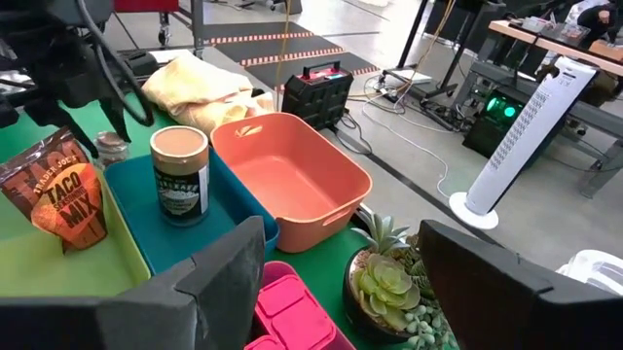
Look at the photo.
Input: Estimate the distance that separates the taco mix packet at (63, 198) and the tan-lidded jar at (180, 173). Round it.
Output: It's about 11 centimeters.
